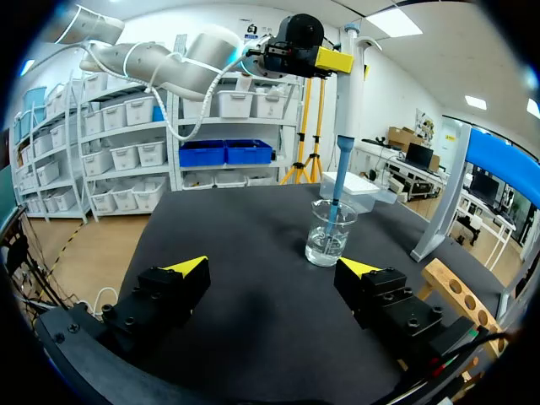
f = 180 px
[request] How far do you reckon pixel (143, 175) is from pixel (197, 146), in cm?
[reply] 73.3 cm
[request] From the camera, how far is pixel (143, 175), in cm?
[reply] 162.8 cm
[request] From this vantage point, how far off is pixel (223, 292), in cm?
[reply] 19.0 cm
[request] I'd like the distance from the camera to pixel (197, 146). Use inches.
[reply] 70.7 in
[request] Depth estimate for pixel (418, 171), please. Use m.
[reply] 1.329 m
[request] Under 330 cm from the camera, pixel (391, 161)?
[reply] Yes
